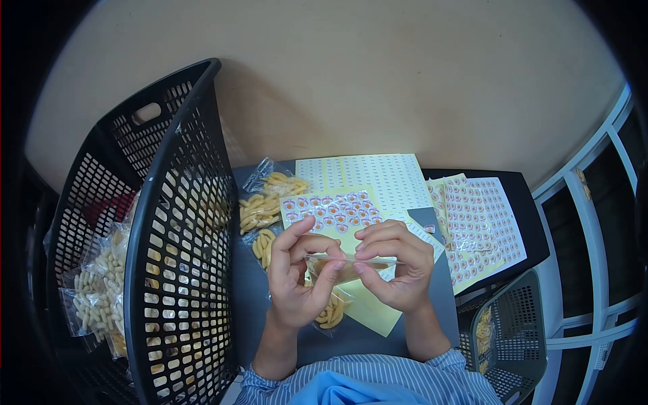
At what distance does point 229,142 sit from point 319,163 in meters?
0.229

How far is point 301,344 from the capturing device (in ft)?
1.090

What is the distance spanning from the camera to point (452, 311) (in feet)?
1.203

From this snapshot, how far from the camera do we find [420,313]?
0.208 m

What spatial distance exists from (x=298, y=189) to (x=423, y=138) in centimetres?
36.3

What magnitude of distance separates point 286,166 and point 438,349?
0.503m

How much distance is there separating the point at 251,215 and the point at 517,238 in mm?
826

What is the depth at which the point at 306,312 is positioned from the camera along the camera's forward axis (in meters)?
0.183

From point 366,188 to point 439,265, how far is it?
0.811 ft

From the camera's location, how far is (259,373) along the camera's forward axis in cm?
23.0

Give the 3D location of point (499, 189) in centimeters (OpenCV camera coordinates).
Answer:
(61.7, -9.0, 59.8)

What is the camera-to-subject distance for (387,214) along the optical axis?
455 mm

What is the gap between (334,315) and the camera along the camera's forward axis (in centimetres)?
34.8

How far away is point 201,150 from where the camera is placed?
0.740 feet

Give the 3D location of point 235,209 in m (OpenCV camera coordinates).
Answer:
(-0.226, -0.008, 0.432)

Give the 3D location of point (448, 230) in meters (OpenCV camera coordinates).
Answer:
(0.312, 0.049, 0.514)

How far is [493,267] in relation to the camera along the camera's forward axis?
47.2 cm

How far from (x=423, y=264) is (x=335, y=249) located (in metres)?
0.082
